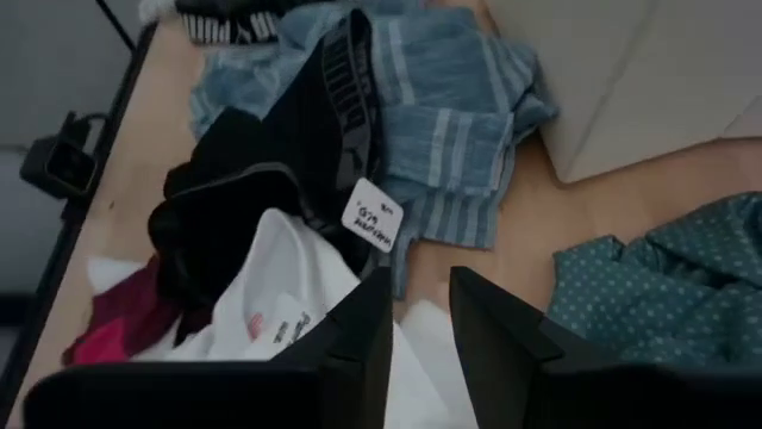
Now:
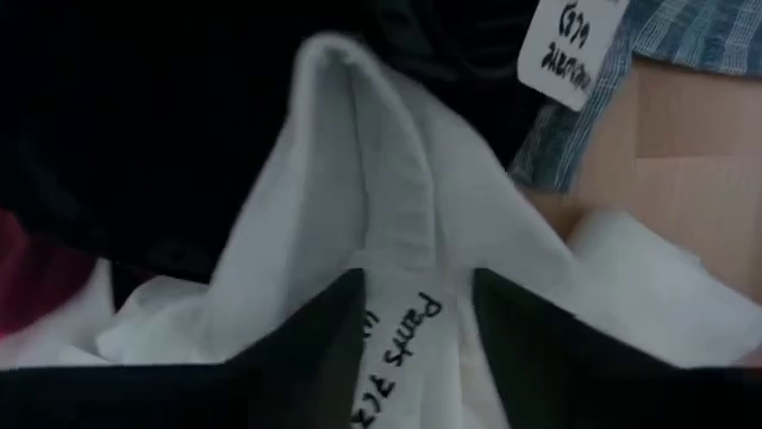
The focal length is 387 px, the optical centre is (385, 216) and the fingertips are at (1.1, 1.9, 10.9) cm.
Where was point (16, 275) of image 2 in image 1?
[135, 323]
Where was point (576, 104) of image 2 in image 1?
[385, 248]
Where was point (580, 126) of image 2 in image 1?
[398, 263]
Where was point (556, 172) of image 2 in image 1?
[396, 287]
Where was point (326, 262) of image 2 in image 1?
[268, 300]
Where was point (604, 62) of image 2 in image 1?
[398, 235]
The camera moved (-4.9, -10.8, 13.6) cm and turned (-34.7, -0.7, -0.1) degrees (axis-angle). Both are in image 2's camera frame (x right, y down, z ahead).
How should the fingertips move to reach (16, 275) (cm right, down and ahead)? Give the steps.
In image 1: (135, 323)
Lens distortion: small
With the camera's turn undone = (135, 323) rotated by (34.7, 0.7, 0.1) degrees = (137, 81)
Parallax in y = 81 − 275 = -194 px
Pixels from centre = 81 − 216 = -135 px
Depth = (focal length × move down − pixels from centre × move ahead) ÷ parallax = (387 × (-10.8) − (-135) × 13.6) ÷ (-194) = (-4179.6 − (-1836)) ÷ (-194) = -2343.6 ÷ (-194) = 12.1 cm
Right of the camera ≈ -11.7 cm
Down from the camera ≈ 1.9 cm
From the fingertips = (right, down, depth) − fingertips = (-11.7, 1.9, 12.1) − (1.1, 1.9, 10.9) = (-12.8, 0.0, 1.2) cm
If I closed now, would that point be between the fingertips? no
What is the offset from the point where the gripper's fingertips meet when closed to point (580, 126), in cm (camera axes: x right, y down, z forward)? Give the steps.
In image 1: (398, 263)
Lens distortion: small
With the camera's turn undone = (398, 263) rotated by (34.7, 0.7, 0.1) degrees = (405, 12)
Parallax in x = 405 − 580 = -175 px
Pixels from centre = 405 − 385 = 20 px
Depth = (focal length × move right − pixels from centre × move ahead) ÷ parallax = (387 × (-4.9) − 20 × 13.6) ÷ (-175) = (-1896.3 − 272) ÷ (-175) = -2168.3 ÷ (-175) = 12.4 cm
Right of the camera = (x − centre x) × depth ÷ focal length = (580 − 385) × 12.4 ÷ 387 = 6.2 cm
Down from the camera = (y − centre y) × depth ÷ focal length = (126 − 216) × 12.4 ÷ 387 = -2.9 cm
From the fingertips = (right, down, depth) − fingertips = (6.2, -2.9, 12.4) − (1.1, 1.9, 10.9) = (5.1, -4.8, 1.5) cm
If I closed now, would that point be between the fingertips? no
